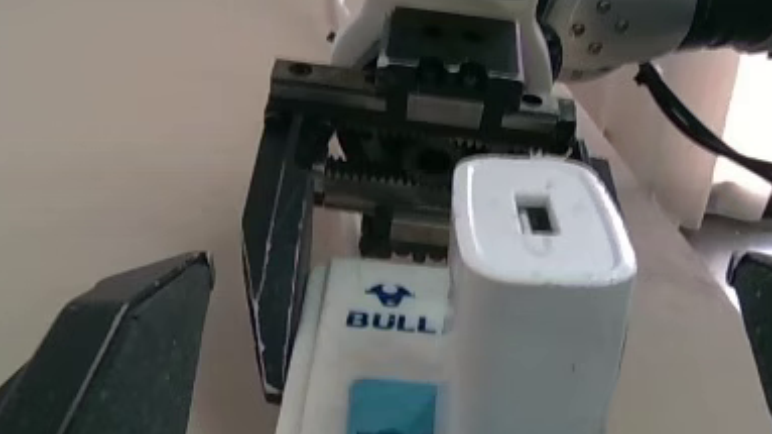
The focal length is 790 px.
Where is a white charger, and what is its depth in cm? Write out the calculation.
Pixel: (539, 340)
Edges: (446, 345), (619, 359)
Size in pixels = sqrt((619 - 446)**2 + (359 - 345)**2) = 174 px
Actual size ~ 2.4 cm
Depth = focal length * actual size / size in pixels = 790 * 2.4 / 174 = 10.9 cm
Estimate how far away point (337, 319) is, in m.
0.168
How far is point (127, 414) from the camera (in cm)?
7.4
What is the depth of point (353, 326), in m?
0.167
